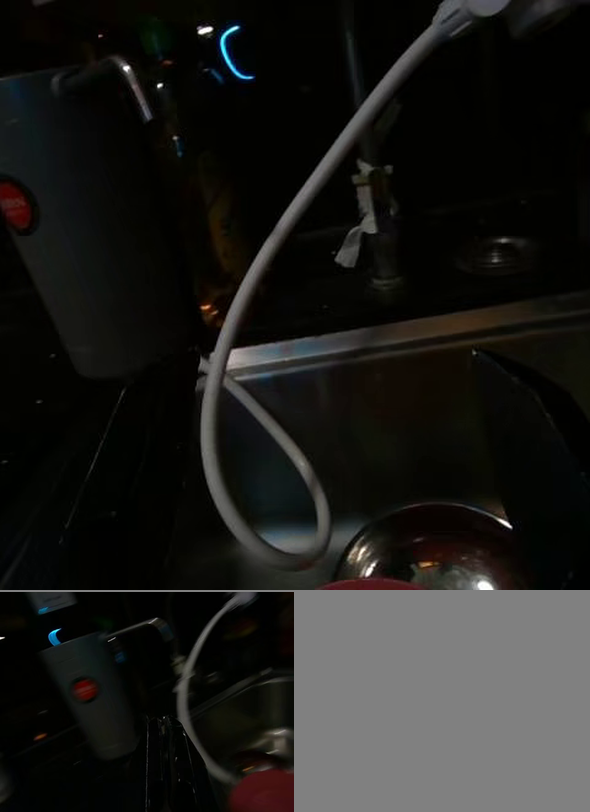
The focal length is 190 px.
The grey dispenser at [92, 707] sits 0.346 m from the camera.
The spot at pixel [159, 743] sits 0.079 m from the camera.
The spot at pixel [86, 656] appears at a camera distance of 0.327 m.
The depth of the spot at pixel [99, 710] is 0.347 m.
Out of the spot at pixel [219, 695] and the spot at pixel [202, 767], the one further from the camera is the spot at pixel [219, 695].
Taking depth into account, the spot at pixel [202, 767] and the grey dispenser at [92, 707] are 0.303 m apart.
The camera sees the spot at pixel [182, 729] at a depth of 0.085 m.
